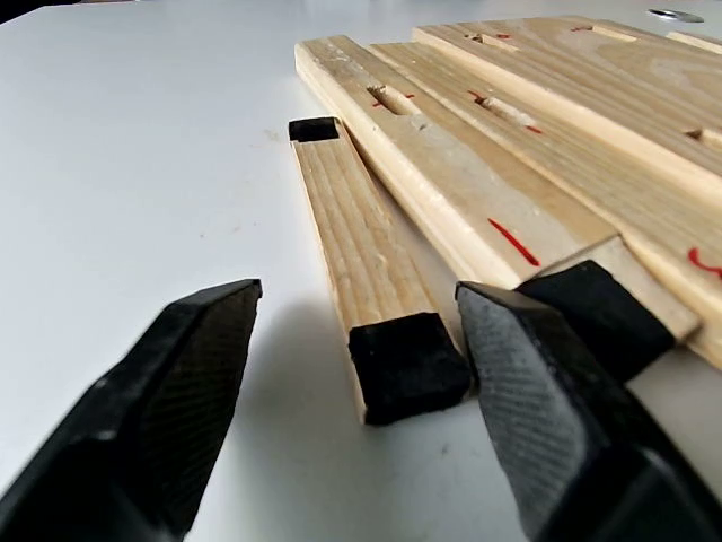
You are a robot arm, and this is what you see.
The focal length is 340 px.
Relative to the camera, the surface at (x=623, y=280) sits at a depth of 0.09 meters.
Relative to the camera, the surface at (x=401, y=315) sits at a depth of 0.09 meters.
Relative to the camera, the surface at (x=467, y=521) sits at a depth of 0.07 meters.
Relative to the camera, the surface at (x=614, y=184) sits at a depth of 0.11 meters.
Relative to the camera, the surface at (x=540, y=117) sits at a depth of 0.14 meters.
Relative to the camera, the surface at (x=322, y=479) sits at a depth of 0.08 meters.
